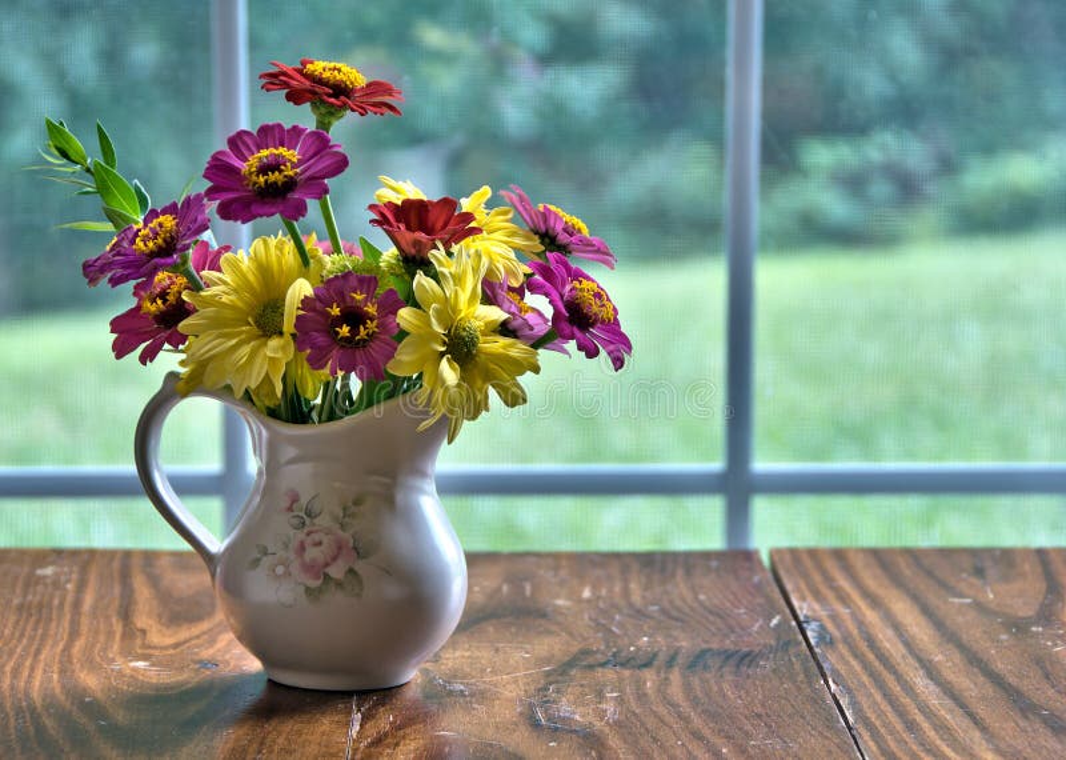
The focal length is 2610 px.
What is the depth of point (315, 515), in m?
1.317
